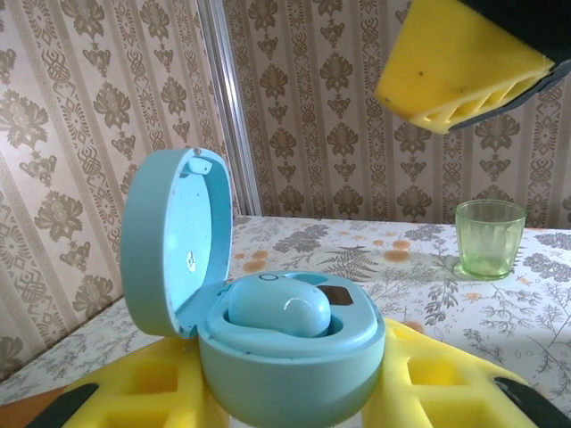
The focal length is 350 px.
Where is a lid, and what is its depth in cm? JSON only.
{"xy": [183, 263], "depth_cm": 8.2}
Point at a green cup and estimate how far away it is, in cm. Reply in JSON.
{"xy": [491, 225], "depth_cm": 43.0}
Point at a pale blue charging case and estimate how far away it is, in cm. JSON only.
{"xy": [274, 379], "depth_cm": 5.6}
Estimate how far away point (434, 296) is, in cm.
45.4
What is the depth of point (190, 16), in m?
0.706
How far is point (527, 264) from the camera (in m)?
0.488
